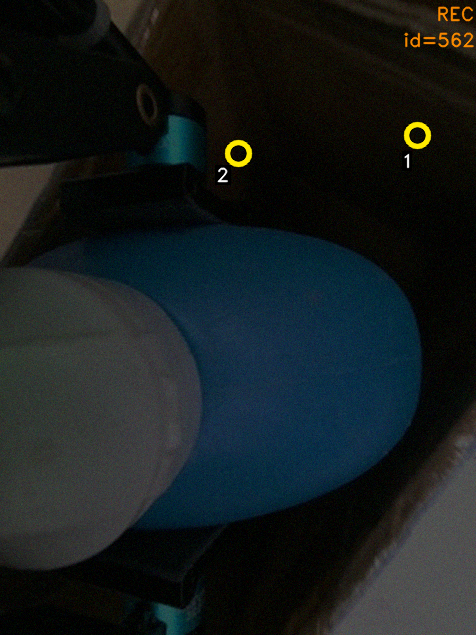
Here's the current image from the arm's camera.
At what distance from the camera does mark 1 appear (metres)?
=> 0.123
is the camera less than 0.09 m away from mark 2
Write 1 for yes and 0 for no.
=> 0
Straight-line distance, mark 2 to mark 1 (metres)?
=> 0.072
